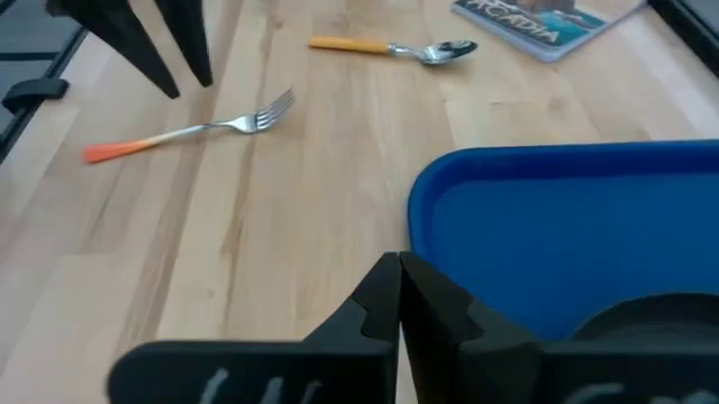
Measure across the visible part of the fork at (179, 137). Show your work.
Physical span ≈ 19.1 cm
Edge pixels: (88, 163), (290, 106)
Apparent span = √((290 − 88)² + (163 − 106)²) = 210 px
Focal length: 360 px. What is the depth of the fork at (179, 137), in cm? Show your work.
Distance = focal length × physical span ÷ apparent span = 360 × 19.1 ÷ 210 = 32.7 cm
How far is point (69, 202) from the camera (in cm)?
30.2
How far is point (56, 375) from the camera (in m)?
0.229
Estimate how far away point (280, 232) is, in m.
0.286
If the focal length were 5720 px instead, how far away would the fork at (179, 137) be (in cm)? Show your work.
Distance = focal length × physical span ÷ apparent span = 5720 × 19.1 ÷ 210 = 520.2 cm
